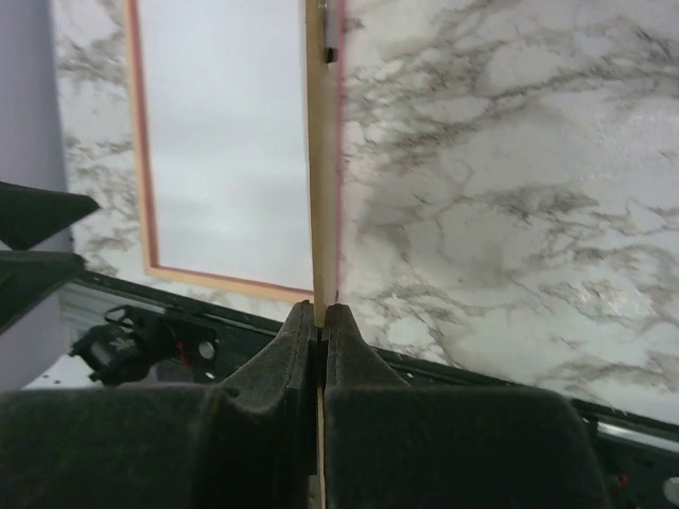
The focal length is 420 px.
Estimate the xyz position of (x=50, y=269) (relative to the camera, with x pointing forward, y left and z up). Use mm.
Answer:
(256, 181, -8)

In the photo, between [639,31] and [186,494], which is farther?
[639,31]

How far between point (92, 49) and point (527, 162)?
66.2 centimetres

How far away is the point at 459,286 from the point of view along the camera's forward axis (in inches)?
18.64

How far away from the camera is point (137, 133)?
0.620 meters

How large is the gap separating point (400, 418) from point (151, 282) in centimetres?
73.7

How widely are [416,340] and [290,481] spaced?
46.2cm

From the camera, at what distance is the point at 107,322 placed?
0.760 metres

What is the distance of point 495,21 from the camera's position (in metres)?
0.405

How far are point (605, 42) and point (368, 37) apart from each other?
0.761 ft

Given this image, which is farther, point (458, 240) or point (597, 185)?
point (458, 240)

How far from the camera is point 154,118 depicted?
617 millimetres

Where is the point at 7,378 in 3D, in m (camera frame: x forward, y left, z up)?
(0.746, 0.606, -0.220)

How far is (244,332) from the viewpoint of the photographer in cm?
62.7

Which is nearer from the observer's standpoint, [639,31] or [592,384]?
[639,31]

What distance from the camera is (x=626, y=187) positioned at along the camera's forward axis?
1.270 ft

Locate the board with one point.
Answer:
[316,159]

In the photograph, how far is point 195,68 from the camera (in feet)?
1.862
